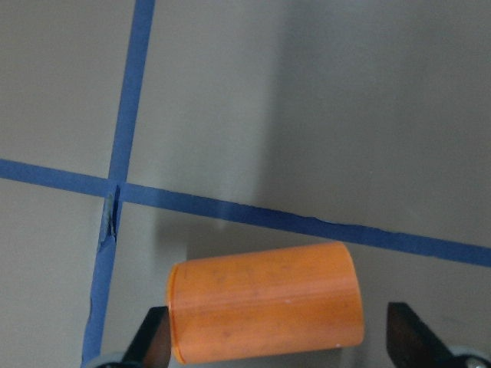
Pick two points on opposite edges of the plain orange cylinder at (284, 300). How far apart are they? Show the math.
Actual span ~ 7.8 cm
Edges: (169, 314), (359, 292)
Apparent span = sqrt((359 - 169)**2 + (314 - 292)**2) = 191 px
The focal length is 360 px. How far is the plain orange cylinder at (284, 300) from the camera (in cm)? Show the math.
Distance = focal length * actual span / apparent span = 360 * 7.8 / 191 = 14.7 cm
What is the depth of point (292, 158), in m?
0.18
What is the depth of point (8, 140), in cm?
18.8
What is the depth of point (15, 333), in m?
0.20
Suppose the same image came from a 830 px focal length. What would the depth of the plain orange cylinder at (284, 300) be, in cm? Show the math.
Distance = focal length * actual span / apparent span = 830 * 7.8 / 191 = 33.9 cm
